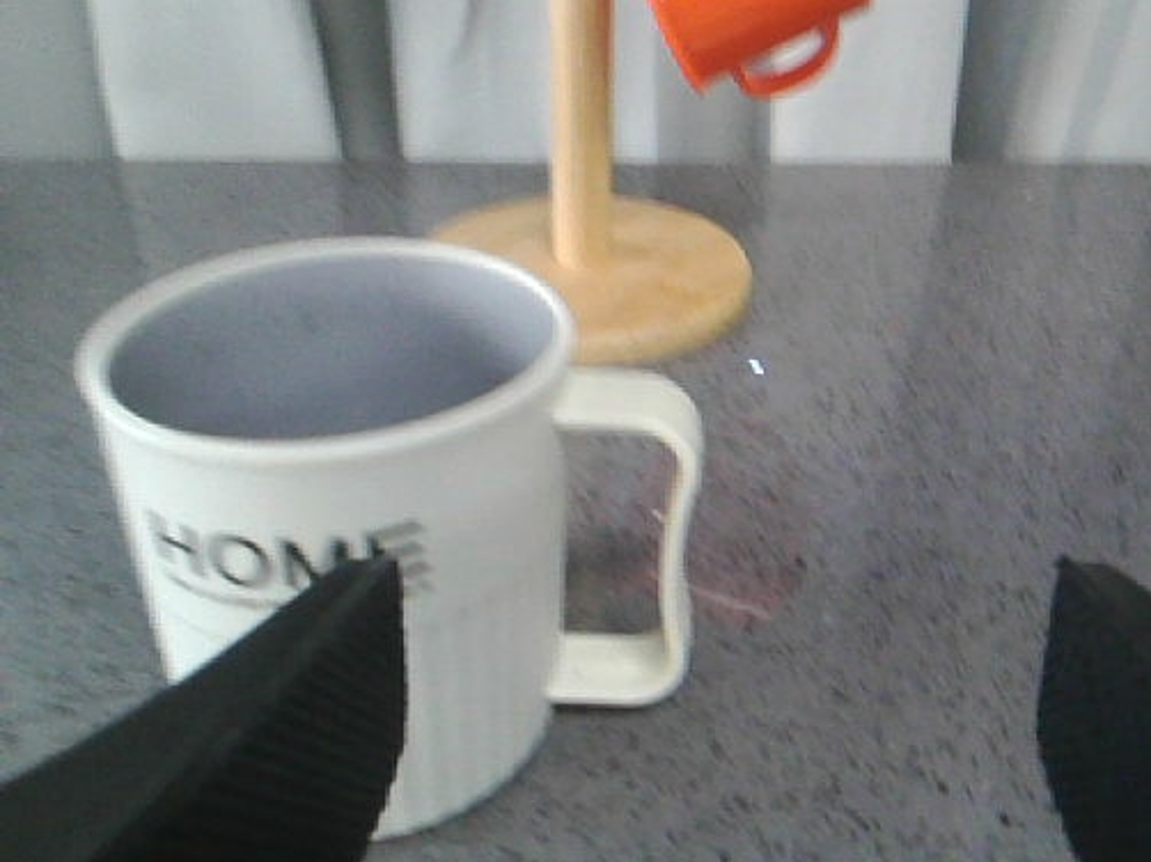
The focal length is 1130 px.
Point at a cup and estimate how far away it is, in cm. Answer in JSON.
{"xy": [317, 402], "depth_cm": 25.0}
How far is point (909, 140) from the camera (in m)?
0.58
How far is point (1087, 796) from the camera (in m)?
0.10
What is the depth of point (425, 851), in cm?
22.3
